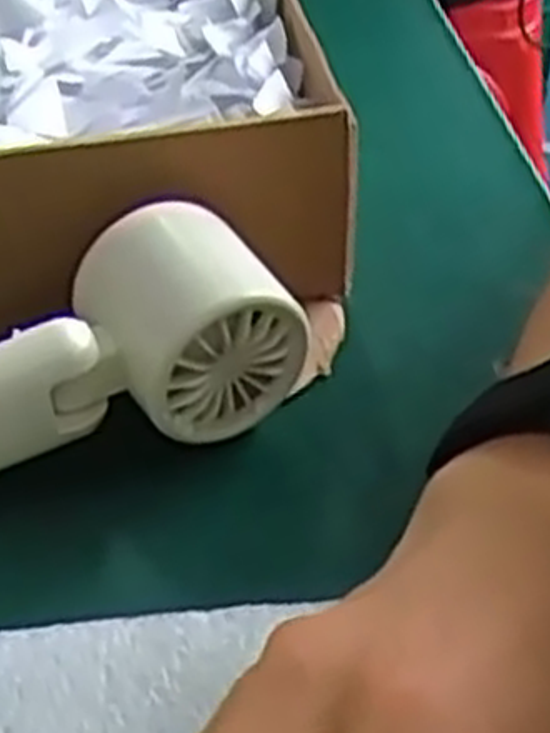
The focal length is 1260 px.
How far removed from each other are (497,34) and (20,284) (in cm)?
111.9

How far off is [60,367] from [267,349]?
6.1cm

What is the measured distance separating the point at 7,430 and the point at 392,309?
15.0 cm

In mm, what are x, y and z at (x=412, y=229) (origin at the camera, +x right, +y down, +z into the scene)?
(53, -53, 487)

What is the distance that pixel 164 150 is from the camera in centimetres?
38.6

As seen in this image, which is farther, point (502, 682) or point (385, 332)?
point (385, 332)

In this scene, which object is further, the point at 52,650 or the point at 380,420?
the point at 380,420

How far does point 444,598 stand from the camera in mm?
230

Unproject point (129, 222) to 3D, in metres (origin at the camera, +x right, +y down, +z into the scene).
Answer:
(-0.044, -0.043, 0.376)

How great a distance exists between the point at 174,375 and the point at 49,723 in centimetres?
10.7

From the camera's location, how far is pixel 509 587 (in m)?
0.237

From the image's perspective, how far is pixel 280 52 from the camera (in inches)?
18.17

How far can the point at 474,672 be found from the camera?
0.206 metres

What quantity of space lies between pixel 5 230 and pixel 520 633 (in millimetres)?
222

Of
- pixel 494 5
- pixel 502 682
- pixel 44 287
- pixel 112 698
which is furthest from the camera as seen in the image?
pixel 494 5

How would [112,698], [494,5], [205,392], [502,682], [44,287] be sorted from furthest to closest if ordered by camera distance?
[494,5], [44,287], [205,392], [112,698], [502,682]

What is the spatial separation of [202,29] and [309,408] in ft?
0.584

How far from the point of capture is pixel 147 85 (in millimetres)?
452

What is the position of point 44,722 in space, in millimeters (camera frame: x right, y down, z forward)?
(-54, 84, 290)

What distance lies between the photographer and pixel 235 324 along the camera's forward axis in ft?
1.170

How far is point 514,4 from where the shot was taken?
4.619ft

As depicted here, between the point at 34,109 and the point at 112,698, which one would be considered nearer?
the point at 112,698

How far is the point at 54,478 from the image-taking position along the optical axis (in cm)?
36.8
